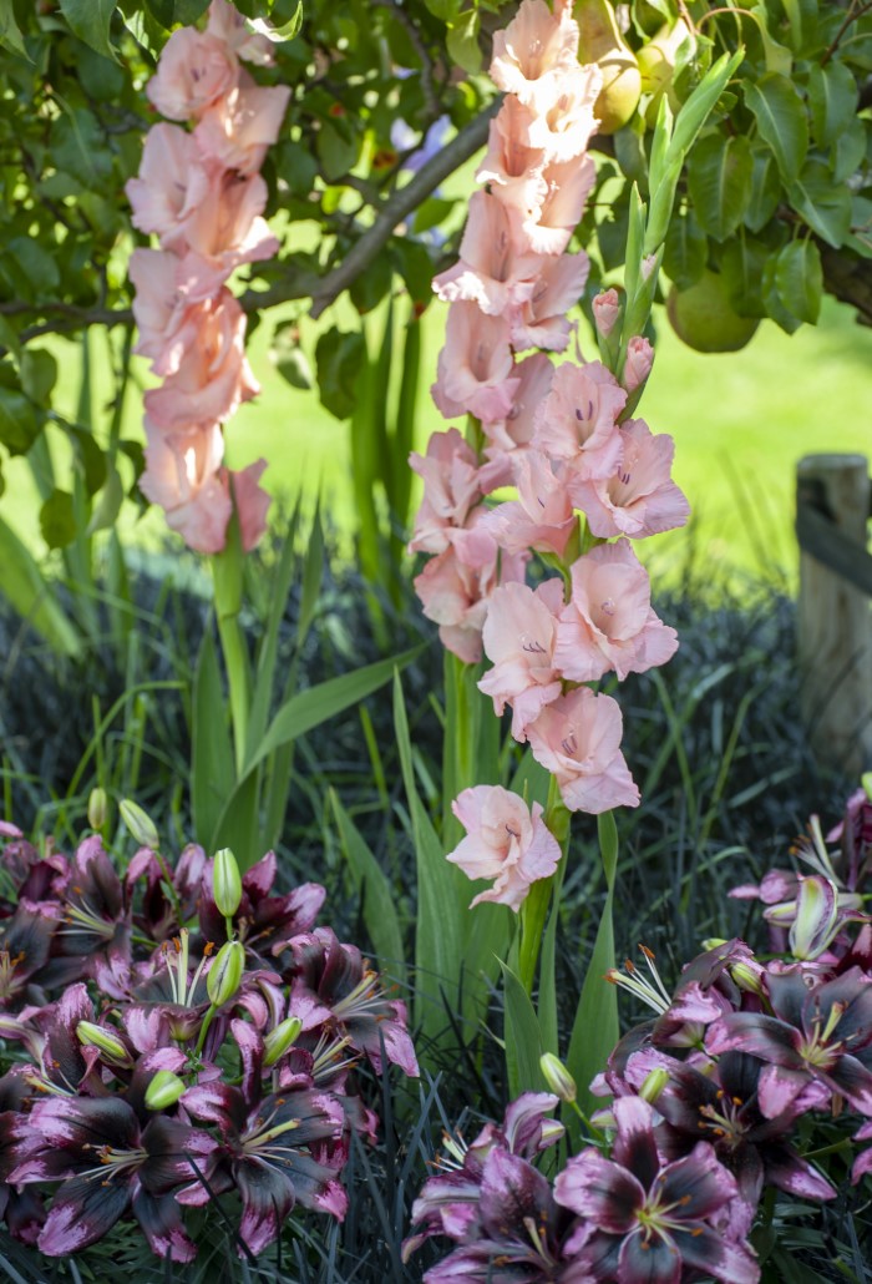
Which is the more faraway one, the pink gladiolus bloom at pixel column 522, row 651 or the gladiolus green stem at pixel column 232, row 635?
The gladiolus green stem

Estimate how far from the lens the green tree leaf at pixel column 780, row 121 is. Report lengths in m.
1.522m

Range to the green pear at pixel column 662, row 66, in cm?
152.1cm

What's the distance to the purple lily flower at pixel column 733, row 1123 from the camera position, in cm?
131.7cm

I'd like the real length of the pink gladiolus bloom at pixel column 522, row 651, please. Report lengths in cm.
9.3cm

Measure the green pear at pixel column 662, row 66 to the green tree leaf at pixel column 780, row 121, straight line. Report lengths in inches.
3.4in

